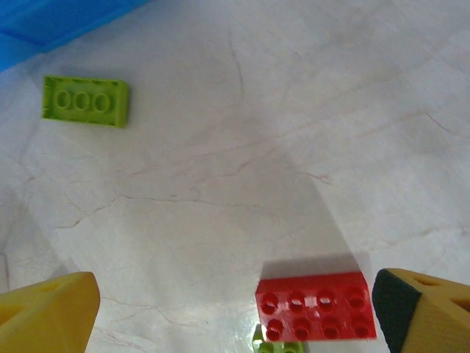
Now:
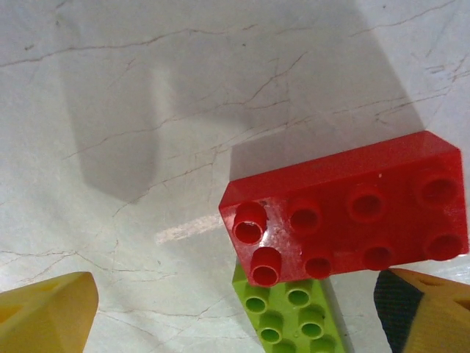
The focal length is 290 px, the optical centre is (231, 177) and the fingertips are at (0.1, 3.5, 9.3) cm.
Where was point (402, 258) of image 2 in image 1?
[343, 336]
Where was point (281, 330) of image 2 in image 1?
out of view
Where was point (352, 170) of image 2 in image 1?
[322, 284]
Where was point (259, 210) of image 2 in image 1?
[274, 298]
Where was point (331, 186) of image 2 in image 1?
[311, 291]
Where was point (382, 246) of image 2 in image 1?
[334, 328]
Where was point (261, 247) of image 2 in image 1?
[273, 318]
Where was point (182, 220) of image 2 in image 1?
[228, 298]
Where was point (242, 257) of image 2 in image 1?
[263, 322]
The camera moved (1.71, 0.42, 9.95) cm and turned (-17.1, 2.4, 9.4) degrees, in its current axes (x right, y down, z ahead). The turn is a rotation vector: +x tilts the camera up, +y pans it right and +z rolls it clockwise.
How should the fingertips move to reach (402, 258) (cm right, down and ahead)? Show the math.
Same point in image 1: (343, 336)
Lens distortion: small
Without the rotation = (343, 336) rotated by (17.1, -2.4, -9.4) degrees = (334, 219)
Parallax in x = 334 − 402 = -68 px
Pixels from centre = 334 − 231 = 103 px
Depth = (focal length × move right − pixels from centre × move ahead) / parallax = (290 × 1.71 − 103 × 9.95) / (-68) = (495.9 − 1024.85) / (-68) = -528.95 / (-68) = 7.8 cm
Right of the camera = (x − centre x) × depth / focal length = (402 − 231) × 7.8 / 290 = 4.6 cm
Down from the camera = (y − centre y) × depth / focal length = (258 − 177) × 7.8 / 290 = 2.2 cm
Offset = (right, down, depth) − fingertips = (4.6, 2.2, 7.8) − (0.1, 3.5, 9.3) = (4.5, -1.3, -1.5) cm
Between the fingers? no
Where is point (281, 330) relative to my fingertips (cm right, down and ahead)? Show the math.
Same point in image 1: out of view, so can't triangulate
Depth by eye ≈ 11.2 cm
Right of the camera = (x − centre x) × depth / focal length = (281 − 231) × 11.2 / 290 = 1.9 cm
Down from the camera = (y − centre y) × depth / focal length = (330 − 177) × 11.2 / 290 = 5.9 cm
Offset = (right, down, depth) − fingertips = (1.9, 5.9, 11.2) − (0.1, 3.5, 9.3) = (1.8, 2.4, 1.9) cm
Between the fingers? no
